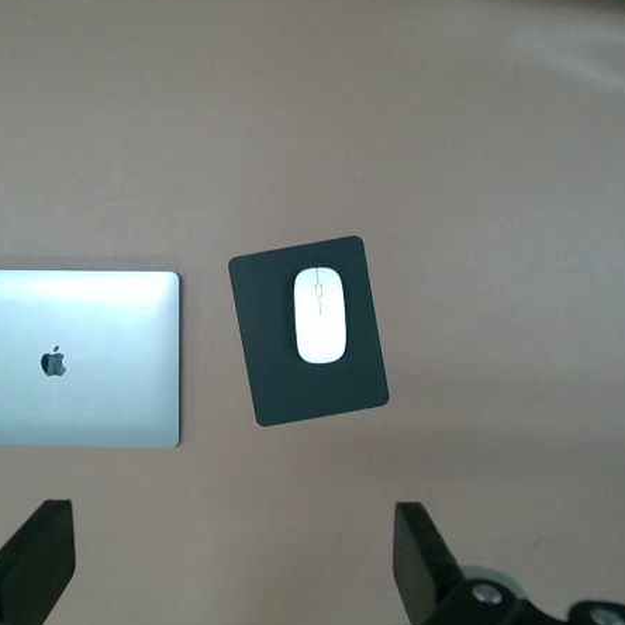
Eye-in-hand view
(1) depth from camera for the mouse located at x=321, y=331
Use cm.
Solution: Somewhere near 64.7 cm.
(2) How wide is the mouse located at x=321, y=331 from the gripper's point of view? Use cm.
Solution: 5.8 cm, roughly.
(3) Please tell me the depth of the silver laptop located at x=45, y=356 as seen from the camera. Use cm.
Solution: 65.3 cm from the camera.
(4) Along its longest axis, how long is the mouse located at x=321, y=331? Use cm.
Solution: Looks like 11.4 cm.
